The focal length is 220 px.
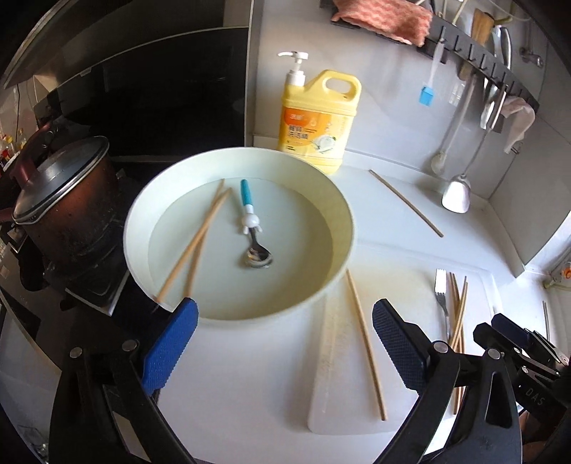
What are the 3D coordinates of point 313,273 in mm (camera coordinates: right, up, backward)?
(34, -43, -269)

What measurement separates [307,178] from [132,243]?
27.0 centimetres

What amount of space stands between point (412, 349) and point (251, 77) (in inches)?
17.78

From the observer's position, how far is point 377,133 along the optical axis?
43.2cm

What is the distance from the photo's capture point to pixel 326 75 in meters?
0.30

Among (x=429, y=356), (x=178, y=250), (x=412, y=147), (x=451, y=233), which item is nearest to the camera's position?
(x=429, y=356)

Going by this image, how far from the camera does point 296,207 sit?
1.124ft

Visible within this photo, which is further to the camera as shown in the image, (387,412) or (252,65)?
(252,65)

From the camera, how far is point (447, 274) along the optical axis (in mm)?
302

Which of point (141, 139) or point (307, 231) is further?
point (141, 139)

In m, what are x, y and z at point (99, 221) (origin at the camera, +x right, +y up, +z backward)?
(-0.246, 0.023, -0.210)

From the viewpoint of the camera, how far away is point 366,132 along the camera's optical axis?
43.5 centimetres

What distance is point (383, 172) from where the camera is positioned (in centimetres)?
49.2

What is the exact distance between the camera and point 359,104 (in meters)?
0.39

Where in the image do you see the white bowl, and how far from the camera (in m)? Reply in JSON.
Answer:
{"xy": [343, 207], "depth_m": 0.284}

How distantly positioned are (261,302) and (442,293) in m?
0.28

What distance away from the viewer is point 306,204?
349 mm

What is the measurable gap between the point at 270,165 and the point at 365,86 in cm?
27.3
